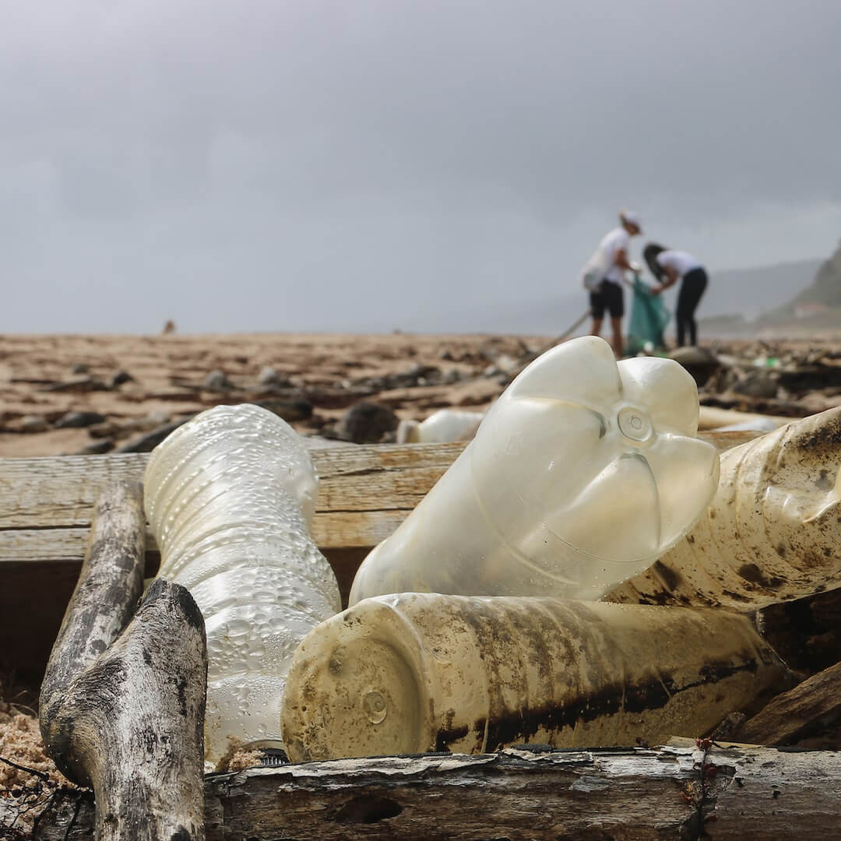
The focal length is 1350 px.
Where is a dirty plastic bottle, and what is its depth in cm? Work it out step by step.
Pixel: (517, 673)
Edges: (289, 687), (782, 665)
Size in the image = √((782 − 289)² + (687 − 665)²) = 493 px
Physical size ≈ 20.0 cm
Distance from the camera = focal length × physical size / size in the image = 1350 × 20.0 / 493 = 54.8 cm
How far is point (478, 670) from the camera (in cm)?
53.3
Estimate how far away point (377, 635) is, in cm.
53.3
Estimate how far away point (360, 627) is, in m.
0.531
